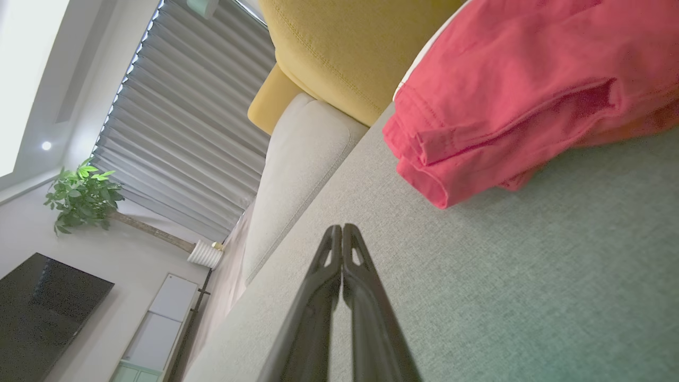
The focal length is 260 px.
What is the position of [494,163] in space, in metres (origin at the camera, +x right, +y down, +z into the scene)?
(0.082, -0.026, 0.137)

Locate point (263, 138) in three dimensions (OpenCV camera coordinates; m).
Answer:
(-1.070, -1.043, 3.675)

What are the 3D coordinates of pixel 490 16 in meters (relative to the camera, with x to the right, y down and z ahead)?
(0.094, -0.122, 0.158)

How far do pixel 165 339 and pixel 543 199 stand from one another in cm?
285.7

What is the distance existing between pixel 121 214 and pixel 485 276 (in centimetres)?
410.3

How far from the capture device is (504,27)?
15.1cm

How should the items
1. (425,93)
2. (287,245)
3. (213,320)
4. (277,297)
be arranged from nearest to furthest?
(425,93) < (277,297) < (287,245) < (213,320)

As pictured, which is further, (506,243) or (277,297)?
(277,297)

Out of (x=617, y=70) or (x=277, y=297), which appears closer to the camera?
(x=617, y=70)

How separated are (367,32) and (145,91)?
3.866 meters

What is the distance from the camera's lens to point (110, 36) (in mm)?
2854

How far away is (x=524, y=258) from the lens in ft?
0.451

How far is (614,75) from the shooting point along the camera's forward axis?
0.097 meters

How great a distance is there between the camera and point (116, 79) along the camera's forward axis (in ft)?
9.996

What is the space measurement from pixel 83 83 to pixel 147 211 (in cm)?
171.9

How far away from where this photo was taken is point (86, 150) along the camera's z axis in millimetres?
3309

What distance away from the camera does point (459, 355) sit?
14.0 cm

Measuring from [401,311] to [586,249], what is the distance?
0.108m

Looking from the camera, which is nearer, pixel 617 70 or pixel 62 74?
pixel 617 70

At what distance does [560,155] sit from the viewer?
147mm

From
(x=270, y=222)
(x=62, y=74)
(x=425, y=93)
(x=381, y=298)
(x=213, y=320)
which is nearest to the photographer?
(x=381, y=298)

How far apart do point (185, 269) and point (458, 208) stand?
385.7 cm

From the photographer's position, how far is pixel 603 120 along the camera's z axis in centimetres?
10.9
